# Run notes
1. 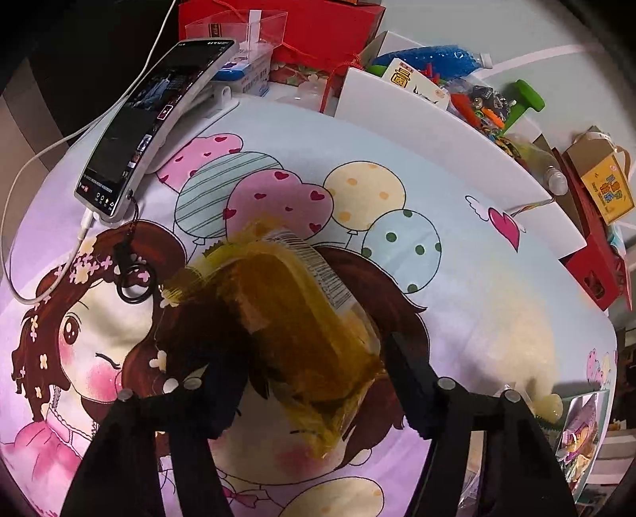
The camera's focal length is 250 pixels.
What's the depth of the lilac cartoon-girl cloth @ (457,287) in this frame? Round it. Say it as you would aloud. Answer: Six inches.
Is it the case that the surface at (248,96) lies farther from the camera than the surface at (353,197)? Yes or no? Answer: Yes.
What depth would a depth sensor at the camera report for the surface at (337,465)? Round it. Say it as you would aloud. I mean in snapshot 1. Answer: Four inches.
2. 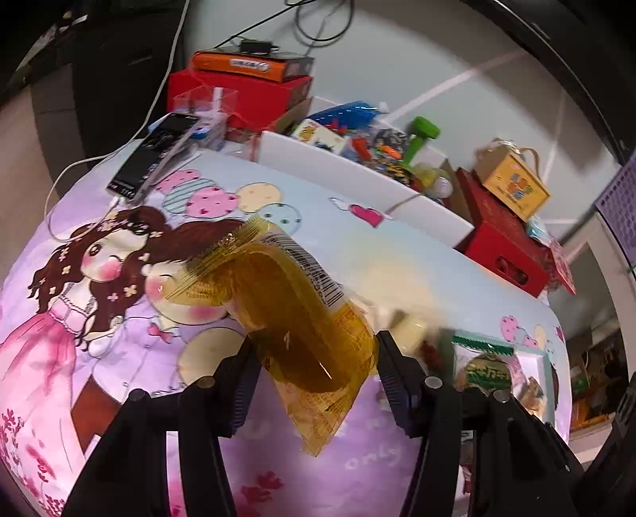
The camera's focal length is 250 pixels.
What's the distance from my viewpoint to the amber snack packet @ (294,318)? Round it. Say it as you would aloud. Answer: Four inches.
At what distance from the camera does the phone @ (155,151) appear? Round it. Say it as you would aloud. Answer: Ten inches.
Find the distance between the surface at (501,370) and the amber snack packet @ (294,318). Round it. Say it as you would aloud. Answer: Seven inches.
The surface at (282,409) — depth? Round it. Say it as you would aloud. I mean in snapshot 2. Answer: Seven inches.
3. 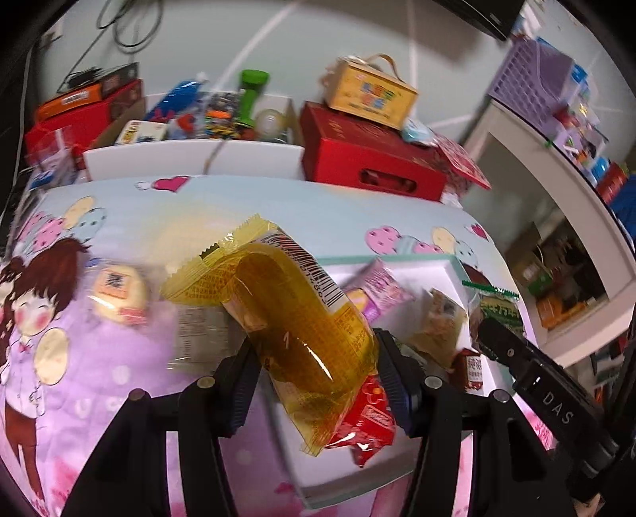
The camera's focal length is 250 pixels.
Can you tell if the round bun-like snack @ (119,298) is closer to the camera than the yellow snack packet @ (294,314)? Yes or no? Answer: No.
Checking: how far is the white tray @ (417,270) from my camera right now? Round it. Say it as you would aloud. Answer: Thirteen inches.
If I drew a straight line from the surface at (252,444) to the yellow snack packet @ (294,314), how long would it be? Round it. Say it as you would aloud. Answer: Six inches.
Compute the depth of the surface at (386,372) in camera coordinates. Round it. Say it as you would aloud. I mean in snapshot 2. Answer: Four inches.
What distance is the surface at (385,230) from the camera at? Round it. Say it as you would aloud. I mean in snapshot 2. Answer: Fourteen inches.
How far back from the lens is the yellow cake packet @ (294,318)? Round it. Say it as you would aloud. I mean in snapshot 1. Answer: Four inches.
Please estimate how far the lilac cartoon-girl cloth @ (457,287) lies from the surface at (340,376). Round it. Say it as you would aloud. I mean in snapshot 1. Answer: Four inches.
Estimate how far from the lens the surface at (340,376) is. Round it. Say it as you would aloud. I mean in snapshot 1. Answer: Four inches.
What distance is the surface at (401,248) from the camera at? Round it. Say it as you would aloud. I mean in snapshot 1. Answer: Six inches.
